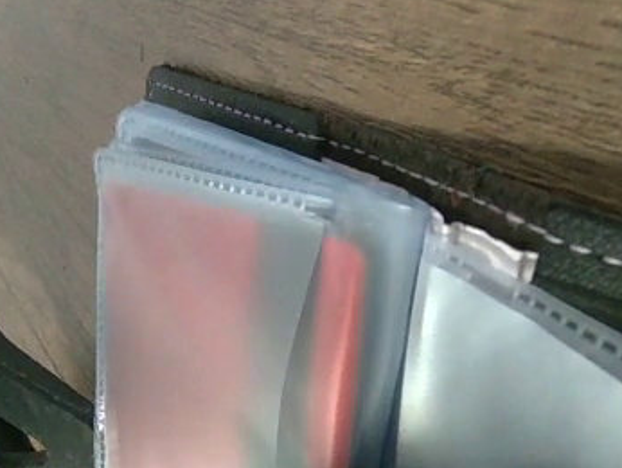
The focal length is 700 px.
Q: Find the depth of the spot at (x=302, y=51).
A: Somewhere near 105 millimetres.
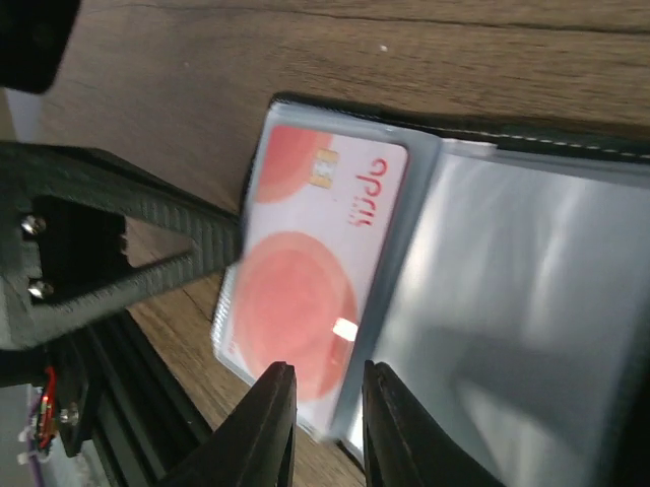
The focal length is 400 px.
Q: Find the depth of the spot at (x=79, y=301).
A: Somewhere near 132 millimetres.
